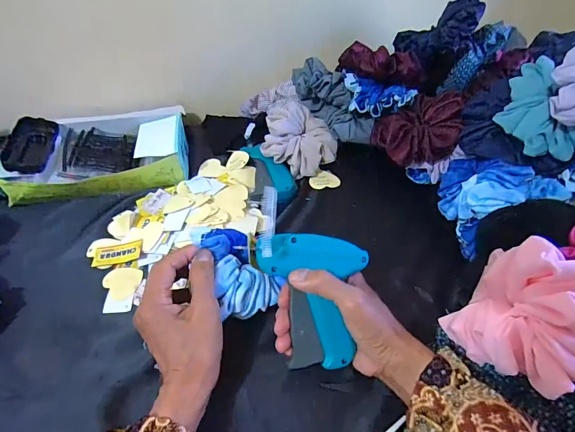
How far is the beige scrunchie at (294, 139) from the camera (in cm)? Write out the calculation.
Opposite edges: (269, 107), (333, 161)
Actual size ≈ 12.9 cm
Apparent size = √((333 − 269)² + (161 − 107)²) = 84 px
Focal length ≈ 360 px
Depth = focal length × actual size / apparent size = 360 × 12.9 / 84 = 55.3 cm
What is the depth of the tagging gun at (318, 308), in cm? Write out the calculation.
Opposite edges: (303, 233), (303, 367)
Actual size ≈ 12.6 cm
Apparent size = 367 − 233 = 134 px
Depth = focal length × actual size / apparent size = 360 × 12.6 / 134 = 33.9 cm
